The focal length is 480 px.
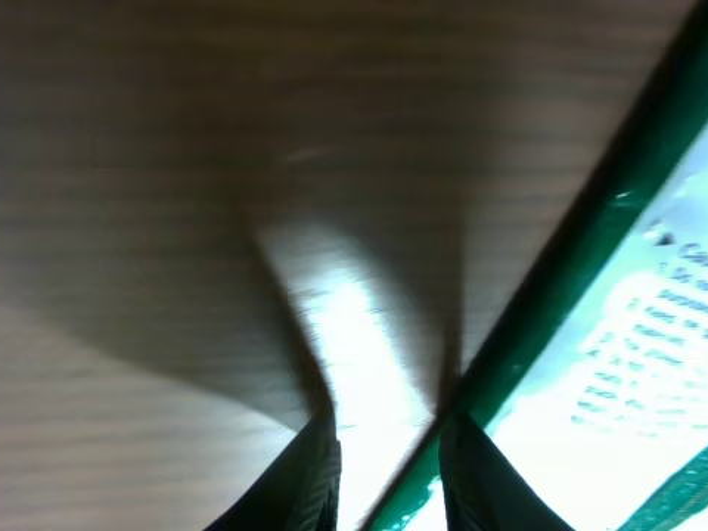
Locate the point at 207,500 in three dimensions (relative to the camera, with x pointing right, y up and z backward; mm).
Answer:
(-31, -50, -104)

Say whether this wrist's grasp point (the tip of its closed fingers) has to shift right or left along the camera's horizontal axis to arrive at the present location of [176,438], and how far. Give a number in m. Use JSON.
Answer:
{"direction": "left", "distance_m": 0.038}

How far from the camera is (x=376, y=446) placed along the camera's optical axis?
0.099 m

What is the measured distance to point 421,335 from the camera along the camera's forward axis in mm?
82

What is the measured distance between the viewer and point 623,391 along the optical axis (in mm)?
89

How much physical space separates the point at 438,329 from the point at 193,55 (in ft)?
0.178

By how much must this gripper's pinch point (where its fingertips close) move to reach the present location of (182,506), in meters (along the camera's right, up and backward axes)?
(-0.042, -0.018, -0.009)

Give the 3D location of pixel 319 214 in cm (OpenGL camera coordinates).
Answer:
(-0.5, 0.7, -6.6)

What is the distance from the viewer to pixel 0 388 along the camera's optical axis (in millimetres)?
79

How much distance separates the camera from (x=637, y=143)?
0.063 meters

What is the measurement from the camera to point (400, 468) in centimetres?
10.5

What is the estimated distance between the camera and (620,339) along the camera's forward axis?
0.269 feet

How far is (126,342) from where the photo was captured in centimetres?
7.6

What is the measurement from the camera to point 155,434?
9.0 cm

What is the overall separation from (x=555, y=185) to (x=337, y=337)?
0.041m

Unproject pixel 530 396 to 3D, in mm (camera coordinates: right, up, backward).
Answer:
(34, -25, -91)

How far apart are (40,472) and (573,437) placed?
10.4cm

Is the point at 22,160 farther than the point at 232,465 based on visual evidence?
No

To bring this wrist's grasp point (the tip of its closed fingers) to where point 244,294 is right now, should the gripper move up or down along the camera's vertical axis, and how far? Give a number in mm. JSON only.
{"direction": "up", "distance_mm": 30}

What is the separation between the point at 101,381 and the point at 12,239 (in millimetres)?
28

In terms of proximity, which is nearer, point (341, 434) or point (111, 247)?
point (111, 247)

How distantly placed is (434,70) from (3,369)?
0.253 ft

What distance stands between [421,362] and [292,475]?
3.0cm

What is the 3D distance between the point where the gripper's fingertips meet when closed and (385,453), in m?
0.008
